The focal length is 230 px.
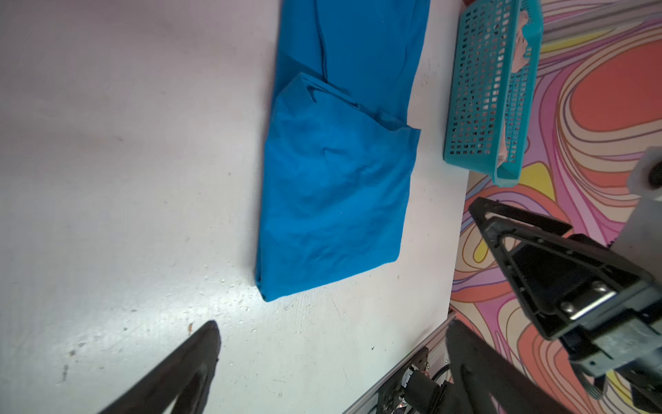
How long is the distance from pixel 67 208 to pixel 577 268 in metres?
0.33

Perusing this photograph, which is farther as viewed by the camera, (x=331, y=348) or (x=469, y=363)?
(x=331, y=348)

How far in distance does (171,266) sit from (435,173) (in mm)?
466

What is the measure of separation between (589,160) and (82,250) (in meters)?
0.83

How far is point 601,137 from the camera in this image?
509mm

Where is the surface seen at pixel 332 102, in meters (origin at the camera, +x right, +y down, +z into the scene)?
(0.000, -0.104, 0.256)

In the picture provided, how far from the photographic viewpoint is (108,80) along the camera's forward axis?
0.14 meters

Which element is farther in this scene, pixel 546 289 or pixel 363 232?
pixel 363 232

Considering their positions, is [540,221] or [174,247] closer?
[174,247]

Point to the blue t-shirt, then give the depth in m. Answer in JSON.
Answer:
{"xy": [336, 186], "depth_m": 0.285}

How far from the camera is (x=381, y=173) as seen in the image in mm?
335

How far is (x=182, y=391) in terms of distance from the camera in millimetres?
79

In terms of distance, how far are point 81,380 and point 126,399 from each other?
0.16 metres

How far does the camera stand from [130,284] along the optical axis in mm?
163

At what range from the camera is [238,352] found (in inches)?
8.98

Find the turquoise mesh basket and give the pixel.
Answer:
(491, 89)

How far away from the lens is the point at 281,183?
223 millimetres

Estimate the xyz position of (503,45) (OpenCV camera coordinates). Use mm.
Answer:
(291, -251, 394)

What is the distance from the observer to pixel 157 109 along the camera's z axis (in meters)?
0.16
